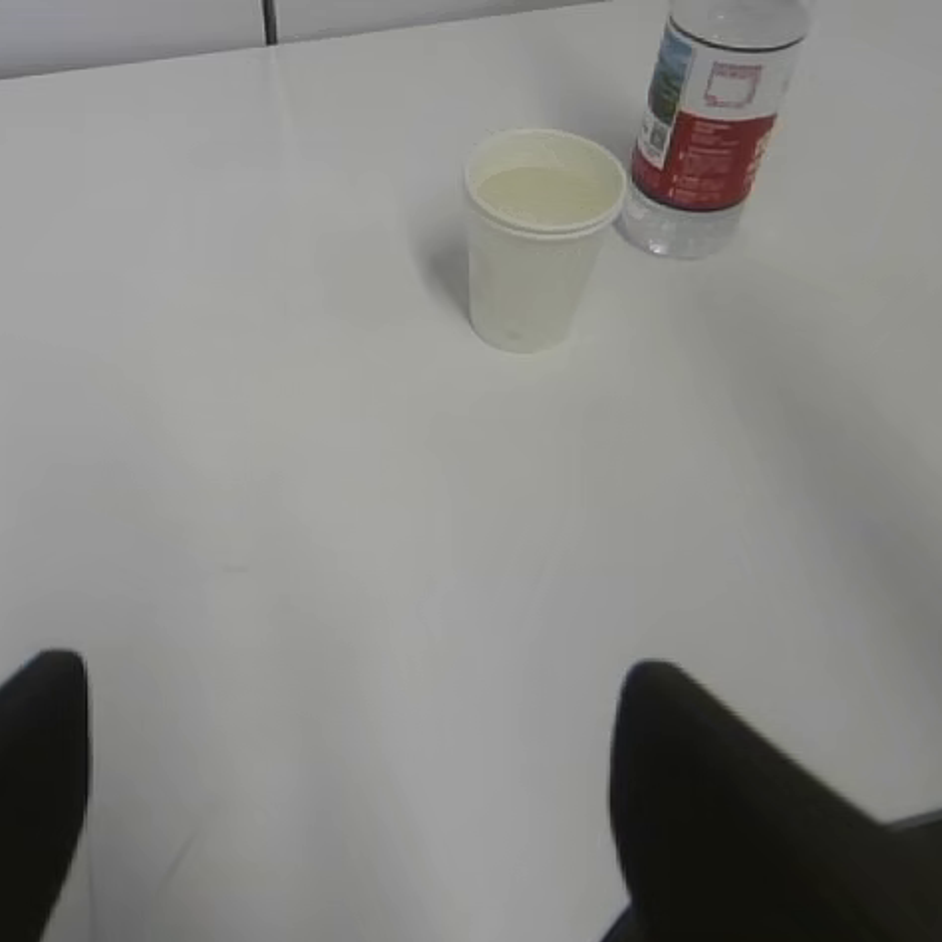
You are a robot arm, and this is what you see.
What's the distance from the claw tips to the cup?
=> 329 millimeters.
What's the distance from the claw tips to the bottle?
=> 435 millimeters.
